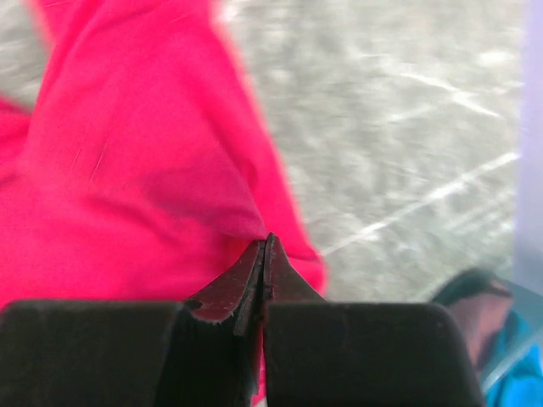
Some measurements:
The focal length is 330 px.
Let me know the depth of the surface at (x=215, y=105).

Somewhere near 14.5 cm.

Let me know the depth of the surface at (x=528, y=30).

Somewhere near 21.8 cm.

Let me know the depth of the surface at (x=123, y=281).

Somewhere near 16.5 cm.

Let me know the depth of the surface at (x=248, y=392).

Somewhere near 7.5 cm.

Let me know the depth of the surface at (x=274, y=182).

Somewhere near 17.7 cm.

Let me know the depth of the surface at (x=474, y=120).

Somewhere near 23.6 cm.

